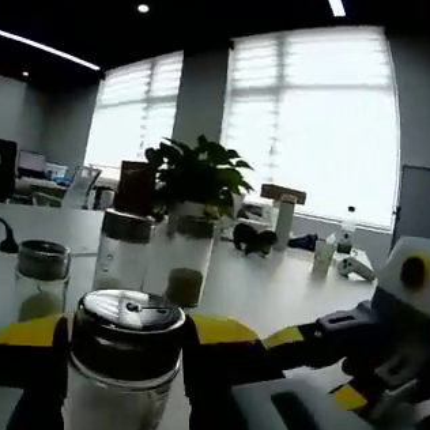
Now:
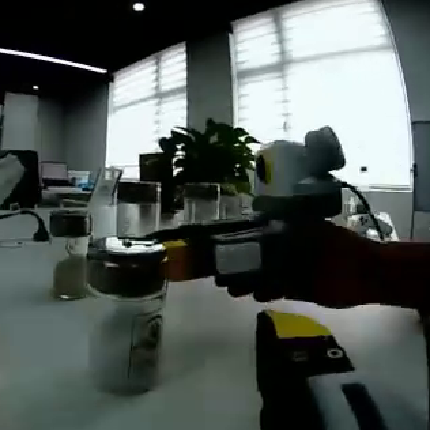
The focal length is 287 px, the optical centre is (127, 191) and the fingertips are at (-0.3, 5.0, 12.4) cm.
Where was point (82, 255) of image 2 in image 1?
[56, 296]
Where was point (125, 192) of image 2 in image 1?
[114, 228]
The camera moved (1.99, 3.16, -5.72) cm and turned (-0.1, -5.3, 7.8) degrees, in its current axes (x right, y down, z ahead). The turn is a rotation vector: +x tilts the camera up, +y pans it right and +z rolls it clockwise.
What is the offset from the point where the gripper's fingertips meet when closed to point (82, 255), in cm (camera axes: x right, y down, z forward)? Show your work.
Same point in image 1: (56, 296)
Lens distortion: too large to triangulate
Estimated depth ≈ 28.4 cm
Right of the camera ≈ -4.6 cm
Down from the camera ≈ 6.5 cm
From the fingertips = (right, down, depth) - fingertips = (-4.6, 6.5, 28.4) - (-0.3, 5.0, 12.4) = (-4.3, 1.5, 16.0) cm
Is that point where the fingertips would close? no
